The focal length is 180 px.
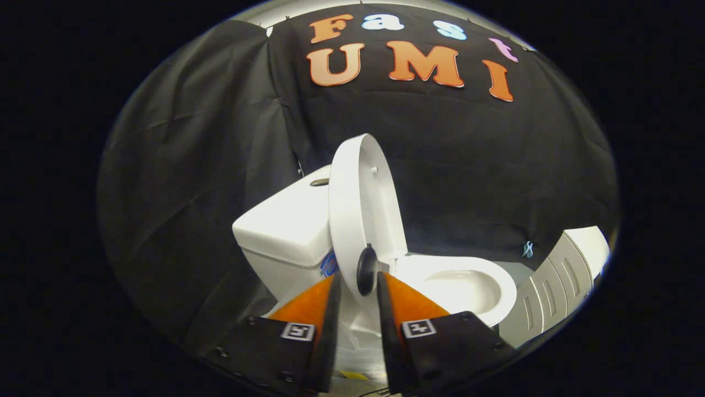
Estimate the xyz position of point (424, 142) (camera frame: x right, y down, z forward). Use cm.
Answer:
(34.4, -37.2, 82.8)

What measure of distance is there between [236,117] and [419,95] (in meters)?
0.92

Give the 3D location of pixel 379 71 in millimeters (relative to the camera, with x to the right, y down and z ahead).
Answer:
(114, -795, 670)

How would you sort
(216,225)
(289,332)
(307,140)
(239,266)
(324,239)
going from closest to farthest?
(289,332) → (324,239) → (216,225) → (239,266) → (307,140)

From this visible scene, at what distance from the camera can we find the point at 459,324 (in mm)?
61

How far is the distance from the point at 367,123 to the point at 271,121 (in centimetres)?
53.5

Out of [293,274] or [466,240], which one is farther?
[466,240]

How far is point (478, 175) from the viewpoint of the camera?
82.0 cm

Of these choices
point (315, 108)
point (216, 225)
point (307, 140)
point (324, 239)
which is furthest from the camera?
point (307, 140)

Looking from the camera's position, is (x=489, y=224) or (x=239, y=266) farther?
(x=489, y=224)

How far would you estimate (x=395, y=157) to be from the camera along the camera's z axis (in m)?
0.93

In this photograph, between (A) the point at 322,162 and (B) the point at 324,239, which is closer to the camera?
(B) the point at 324,239

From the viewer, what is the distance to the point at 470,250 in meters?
1.10

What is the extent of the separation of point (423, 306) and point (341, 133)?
3.344 feet

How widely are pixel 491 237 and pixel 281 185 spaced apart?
1.42 m

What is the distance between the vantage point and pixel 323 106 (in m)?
0.88

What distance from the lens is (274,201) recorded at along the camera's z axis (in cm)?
28.9

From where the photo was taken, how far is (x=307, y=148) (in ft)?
3.48

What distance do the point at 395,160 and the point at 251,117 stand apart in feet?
2.71

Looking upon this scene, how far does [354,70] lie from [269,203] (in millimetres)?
927

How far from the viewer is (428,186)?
0.96 meters

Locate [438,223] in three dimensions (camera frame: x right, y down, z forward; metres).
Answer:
(0.513, 0.129, 1.068)

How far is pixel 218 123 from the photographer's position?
1.827 ft
